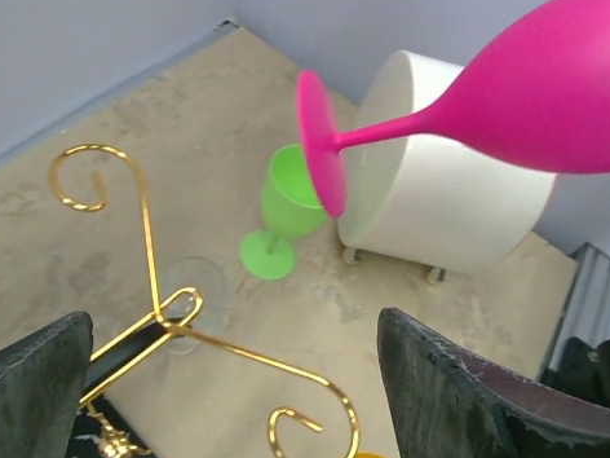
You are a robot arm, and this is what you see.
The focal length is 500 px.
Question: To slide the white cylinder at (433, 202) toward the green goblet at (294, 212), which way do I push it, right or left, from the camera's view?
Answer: left

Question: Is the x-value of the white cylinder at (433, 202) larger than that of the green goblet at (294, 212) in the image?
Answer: yes

